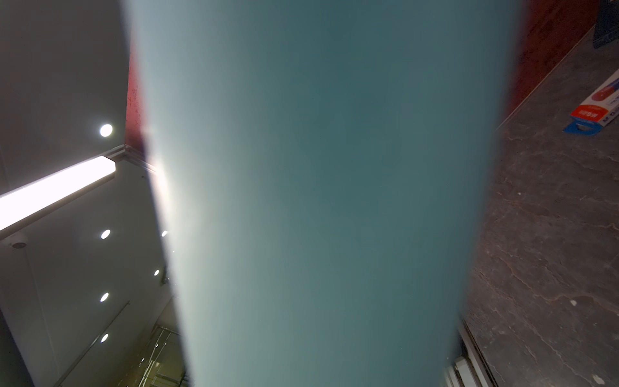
**Question:** Need to know the nearer one: the surface at (x=538, y=281) or the surface at (x=541, y=151). Tell me briefly.
**Answer:** Should be the surface at (x=538, y=281).

